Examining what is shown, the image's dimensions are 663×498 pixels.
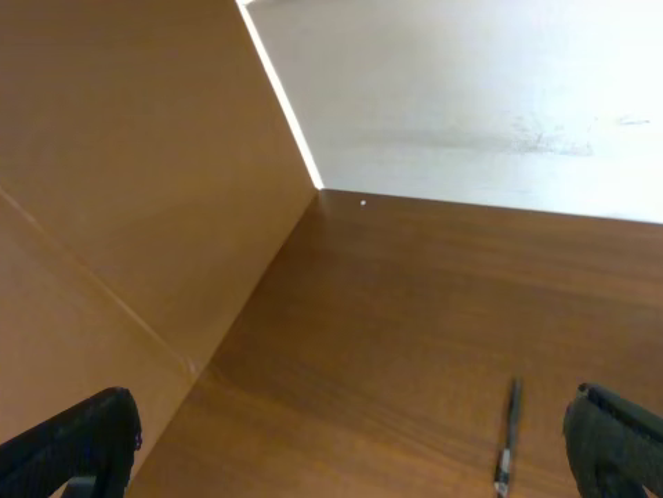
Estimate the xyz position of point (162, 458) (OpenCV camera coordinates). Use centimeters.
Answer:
(-22.7, 28.1, 61.2)

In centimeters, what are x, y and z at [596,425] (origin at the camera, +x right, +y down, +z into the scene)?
(5.0, 3.3, 8.1)

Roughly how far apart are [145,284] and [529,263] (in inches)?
20.99

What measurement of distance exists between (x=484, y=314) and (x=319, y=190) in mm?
433

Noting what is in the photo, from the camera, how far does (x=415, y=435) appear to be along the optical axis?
53.5 cm

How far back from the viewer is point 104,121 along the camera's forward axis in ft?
1.66

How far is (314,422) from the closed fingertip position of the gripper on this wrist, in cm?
52.6

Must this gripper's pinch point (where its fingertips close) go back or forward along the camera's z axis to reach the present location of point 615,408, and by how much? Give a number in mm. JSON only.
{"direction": "back", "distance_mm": 19}

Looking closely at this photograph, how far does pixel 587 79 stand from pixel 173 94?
51.6cm

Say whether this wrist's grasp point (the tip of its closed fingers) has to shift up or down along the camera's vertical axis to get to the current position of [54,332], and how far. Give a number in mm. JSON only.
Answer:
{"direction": "down", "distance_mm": 55}

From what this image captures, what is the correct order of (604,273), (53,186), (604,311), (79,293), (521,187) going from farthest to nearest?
(521,187), (604,273), (604,311), (79,293), (53,186)

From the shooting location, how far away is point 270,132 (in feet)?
2.48

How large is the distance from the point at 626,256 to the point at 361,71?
46.6 cm

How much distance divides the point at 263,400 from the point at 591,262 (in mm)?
504

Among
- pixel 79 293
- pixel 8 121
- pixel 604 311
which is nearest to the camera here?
pixel 8 121

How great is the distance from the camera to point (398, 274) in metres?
0.71

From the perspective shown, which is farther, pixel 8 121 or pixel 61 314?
pixel 61 314

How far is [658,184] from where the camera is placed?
0.59m

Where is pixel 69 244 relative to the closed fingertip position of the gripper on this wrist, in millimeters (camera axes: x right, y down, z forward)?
(-282, -39, 395)

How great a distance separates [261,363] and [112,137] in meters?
0.36

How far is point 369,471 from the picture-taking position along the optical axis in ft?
1.71

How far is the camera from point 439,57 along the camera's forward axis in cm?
59.3

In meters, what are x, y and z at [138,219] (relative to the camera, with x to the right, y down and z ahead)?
(-0.234, -0.036, 0.560)

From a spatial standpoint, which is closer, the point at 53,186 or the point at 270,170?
the point at 53,186

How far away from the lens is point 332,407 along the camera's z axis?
59.0 cm

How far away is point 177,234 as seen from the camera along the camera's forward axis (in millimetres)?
617

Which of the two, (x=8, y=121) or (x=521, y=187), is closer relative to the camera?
(x=8, y=121)
